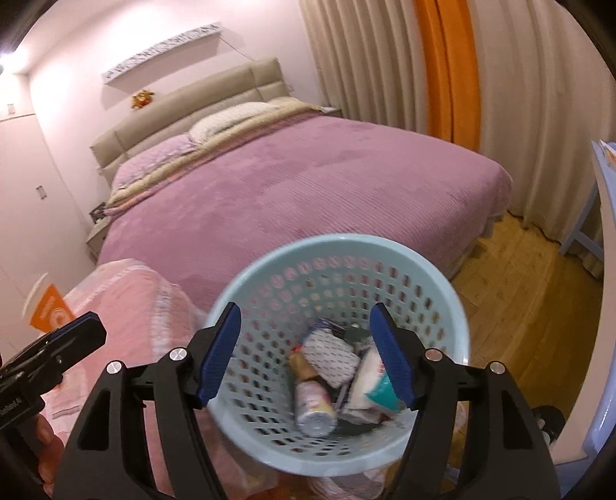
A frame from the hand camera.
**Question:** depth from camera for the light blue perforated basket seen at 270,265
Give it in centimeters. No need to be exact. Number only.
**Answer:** 30

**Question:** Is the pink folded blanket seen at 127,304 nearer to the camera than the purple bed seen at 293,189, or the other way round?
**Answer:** pink folded blanket

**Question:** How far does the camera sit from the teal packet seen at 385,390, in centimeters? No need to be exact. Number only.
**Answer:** 23

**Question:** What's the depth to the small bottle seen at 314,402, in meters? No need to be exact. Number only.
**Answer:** 0.27

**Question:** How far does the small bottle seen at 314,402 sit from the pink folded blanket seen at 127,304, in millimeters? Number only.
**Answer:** 296

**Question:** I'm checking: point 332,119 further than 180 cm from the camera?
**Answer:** no

